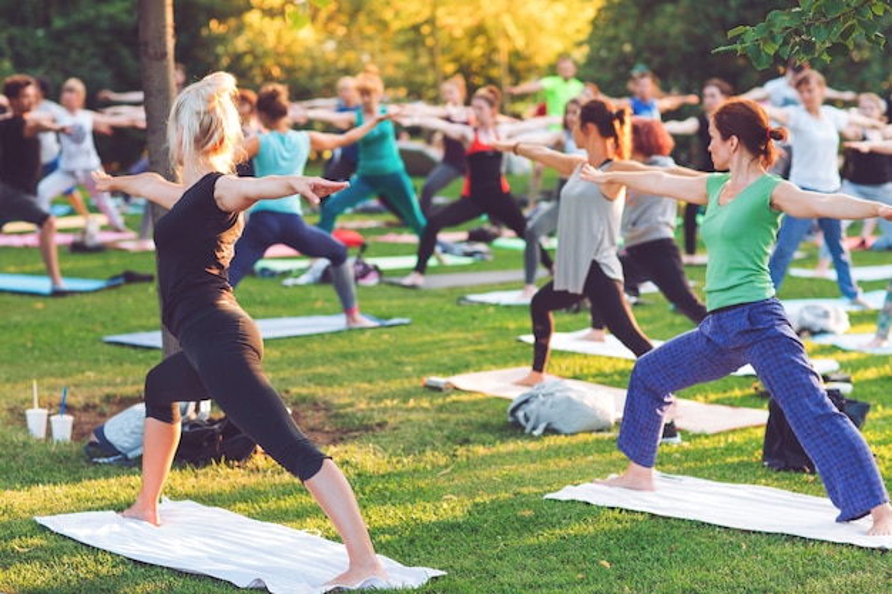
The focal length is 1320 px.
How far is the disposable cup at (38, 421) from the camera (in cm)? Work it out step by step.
Opposite edges: (36, 407), (37, 439)
Actual span ≈ 17.5 cm
Span in the image = sqrt((37 - 36)^2 + (439 - 407)^2) = 32 px
Distance from the camera = focal length * actual span / span in the image = 1320 * 17.5 / 32 = 721.9 cm
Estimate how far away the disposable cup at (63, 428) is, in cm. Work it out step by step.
Opposite edges: (61, 414), (61, 442)
Actual span ≈ 15.7 cm
Span in the image = 442 - 414 = 28 px
Distance from the camera = focal length * actual span / span in the image = 1320 * 15.7 / 28 = 740.1 cm
